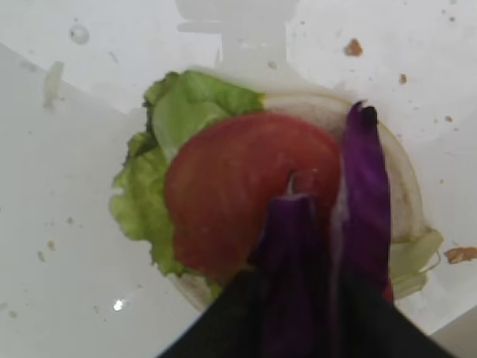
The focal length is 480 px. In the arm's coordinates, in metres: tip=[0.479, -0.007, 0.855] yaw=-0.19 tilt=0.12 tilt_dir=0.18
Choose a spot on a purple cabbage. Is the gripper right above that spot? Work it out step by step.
Purple cabbage: at (323, 268)
Where the gripper would land: (298, 293)
Gap right in the picture ≈ 0.007 m
Gap up in the picture ≈ 0.004 m
Picture right, in the arm's axes = (cos(yaw), sin(yaw)) = (cos(-0.19), sin(-0.19)) = (0.982, -0.189)
Picture up, in the arm's axes = (-sin(yaw), cos(yaw)) = (0.189, 0.982)
Move = gap right * picture right + gap up * picture up = 0.007 * (0.982, -0.189) + 0.004 * (0.189, 0.982) = (0.008, 0.003) m
New position = tip + move = (0.479, -0.007) + (0.008, 0.003) = (0.487, -0.004) m
Length of the move = sqrt(0.008^2 + 0.003^2) = 0.009 m
Lined up (within 0.02 m)? 0.009 < 0.02, so yes
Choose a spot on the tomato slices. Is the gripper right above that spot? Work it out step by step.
Tomato slices: at (242, 193)
Where the gripper would land: (298, 293)
Gap right in the picture ≈ -0.013 m
Gap up in the picture ≈ 0.022 m
Picture right, in the arm's axes = (cos(yaw), sin(yaw)) = (cos(-0.19), sin(-0.19)) = (0.982, -0.189)
Picture up, in the arm's axes = (-sin(yaw), cos(yaw)) = (0.189, 0.982)
Move = gap right * picture right + gap up * picture up = -0.013 * (0.982, -0.189) + 0.022 * (0.189, 0.982) = (-0.009, 0.024) m
New position = tip + move = (0.479, -0.007) + (-0.009, 0.024) = (0.470, 0.017) m
Length of the move = sqrt((-0.009)^2 + 0.024^2) = 0.026 m
Lined up (within 0.02 m)? 0.026 >= 0.02, so no
